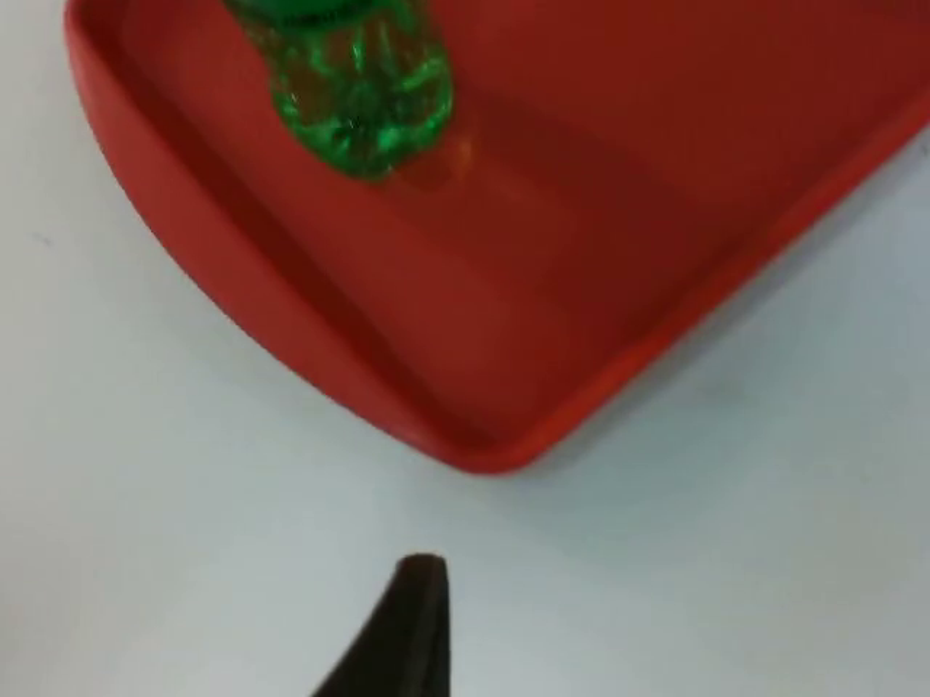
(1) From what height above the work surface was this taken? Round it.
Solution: About 30 centimetres.
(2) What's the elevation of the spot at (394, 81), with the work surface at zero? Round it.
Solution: About 4 centimetres.
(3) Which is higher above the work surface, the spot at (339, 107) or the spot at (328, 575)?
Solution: The spot at (339, 107).
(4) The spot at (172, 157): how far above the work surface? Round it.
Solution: About 2 centimetres.
